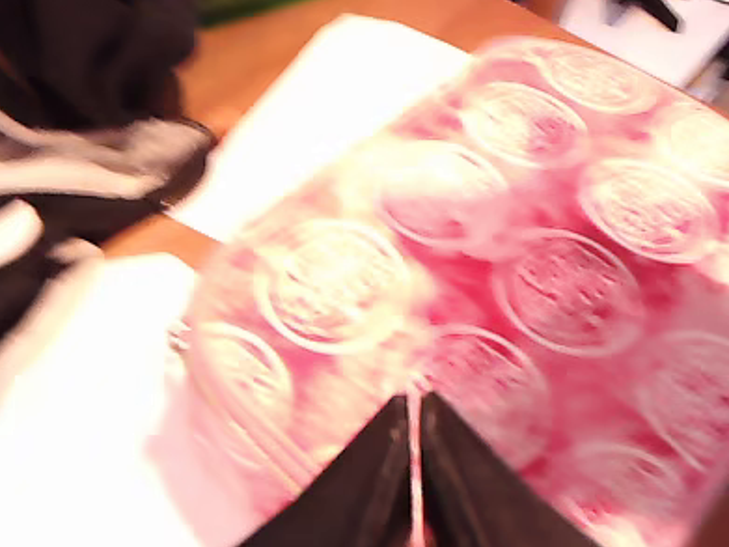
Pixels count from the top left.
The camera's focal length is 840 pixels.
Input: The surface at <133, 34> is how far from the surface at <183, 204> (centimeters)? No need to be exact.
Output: about 9cm
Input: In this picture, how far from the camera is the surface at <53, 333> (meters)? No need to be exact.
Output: about 0.40m
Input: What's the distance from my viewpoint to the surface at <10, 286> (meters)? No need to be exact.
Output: about 0.40m
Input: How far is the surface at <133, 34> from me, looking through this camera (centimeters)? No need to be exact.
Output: about 43cm
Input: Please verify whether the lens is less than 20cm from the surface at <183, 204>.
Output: no
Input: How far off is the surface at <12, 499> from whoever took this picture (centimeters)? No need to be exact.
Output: about 35cm
